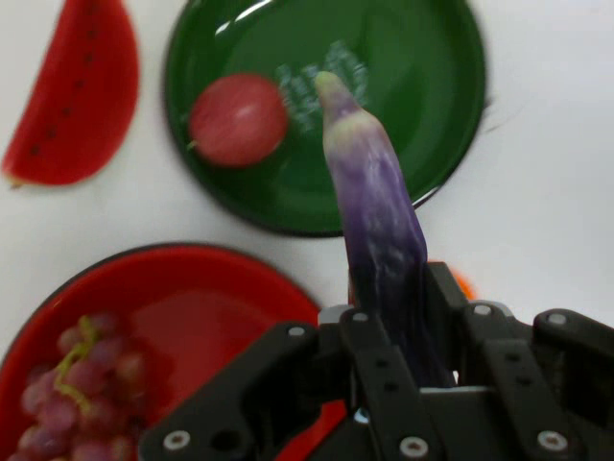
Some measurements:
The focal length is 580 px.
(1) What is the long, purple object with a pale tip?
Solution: An eggplant
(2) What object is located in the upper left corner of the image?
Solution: A slice of watermelon
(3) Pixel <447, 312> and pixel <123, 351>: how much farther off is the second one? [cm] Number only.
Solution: 21.8
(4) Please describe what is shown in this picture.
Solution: A black robotic gripper holds a purple eggplant above a white surface on which there are a green plate with a round red item, a red plate with grapes, and a watermelon slice.
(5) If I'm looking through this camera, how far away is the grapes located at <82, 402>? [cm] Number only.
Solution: 34.1
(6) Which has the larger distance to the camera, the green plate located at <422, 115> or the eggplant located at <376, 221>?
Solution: green plate
